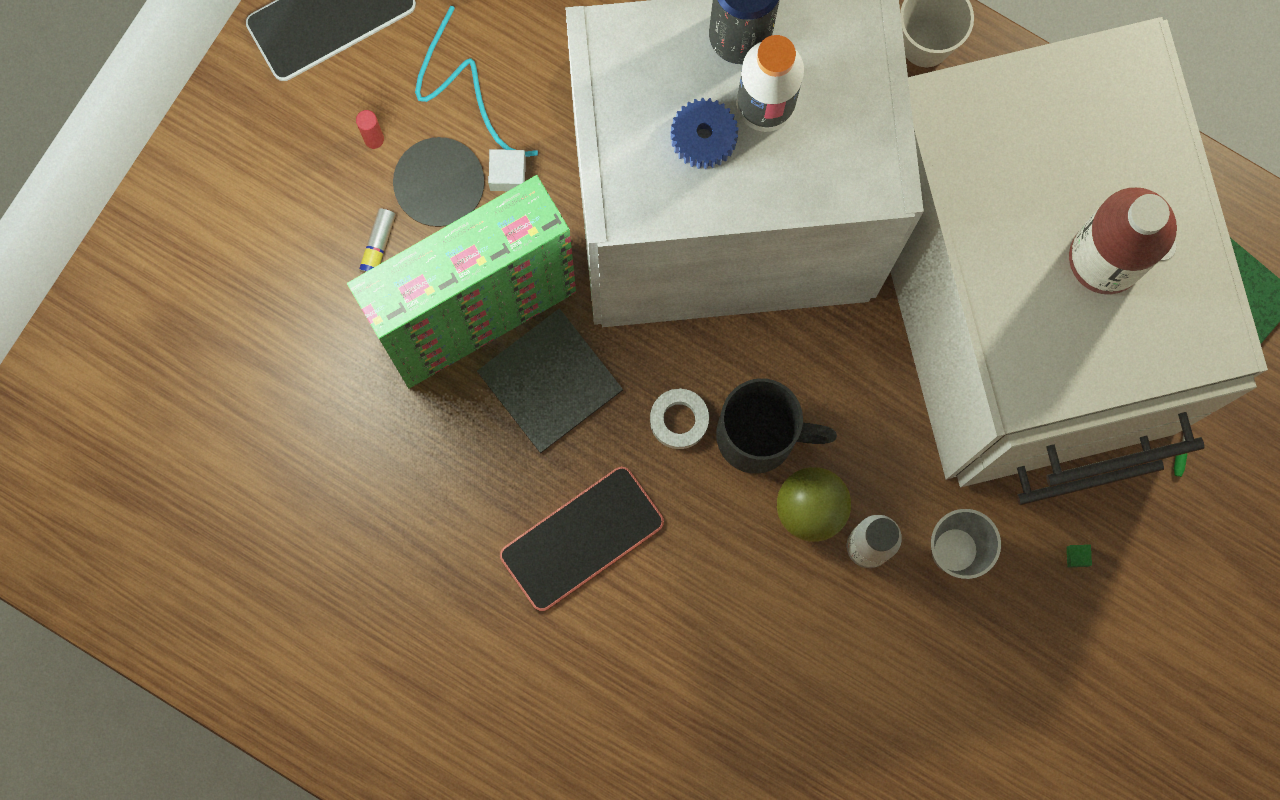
Query: For this image, determine the depth of the mug at pixel x=764, y=426. Give it in meters. Roughly is fine. Just the number.
Result: 2.4
Query: Distance of the gear at pixel x=709, y=121 from the lens in meters? Roughly is fine. Just the number.
Result: 2.0
Query: So how far is the tile at pixel x=550, y=380 from the gear at pixel x=709, y=121 in meters? Roughly is fine. Just the number.
Result: 0.4
Query: how far away is the surface at x=927, y=317 from the camera in this shot
Give it in meters. Roughly is fine. Just the number.
Result: 2.2
Query: For this image, determine the depth of the tile at pixel x=550, y=380. Give it in meters. Roughly is fine. Just the number.
Result: 2.4
Query: Estimate how far from the lens the cylinder at pixel x=370, y=129 is. Give it in meters. Roughly is fine. Just the number.
Result: 2.3
Query: Camera distance of the surface at x=431, y=183 in meters? Roughly is fine. Just the number.
Result: 2.4
